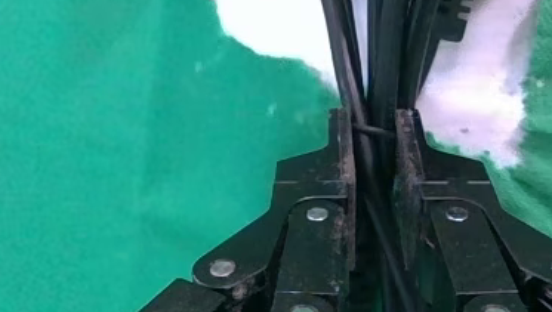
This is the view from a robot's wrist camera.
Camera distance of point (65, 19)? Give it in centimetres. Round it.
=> About 24 cm.
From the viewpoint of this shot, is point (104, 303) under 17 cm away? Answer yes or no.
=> No.
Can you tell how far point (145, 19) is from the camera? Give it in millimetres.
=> I'd estimate 227 mm.
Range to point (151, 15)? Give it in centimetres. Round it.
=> About 23 cm.
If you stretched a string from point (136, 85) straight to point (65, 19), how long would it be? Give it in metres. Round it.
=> Straight line: 0.04 m.
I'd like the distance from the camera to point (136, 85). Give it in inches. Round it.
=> It's about 9 in away.
